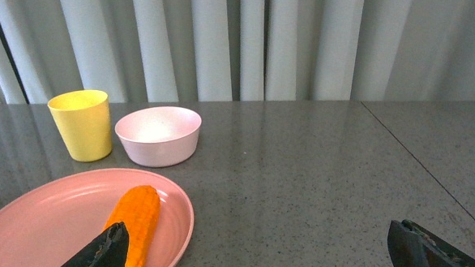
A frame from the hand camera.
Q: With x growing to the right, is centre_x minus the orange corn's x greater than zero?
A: Yes.
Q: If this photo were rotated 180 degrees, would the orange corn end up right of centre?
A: Yes.
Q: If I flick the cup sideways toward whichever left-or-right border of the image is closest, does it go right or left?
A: Left.
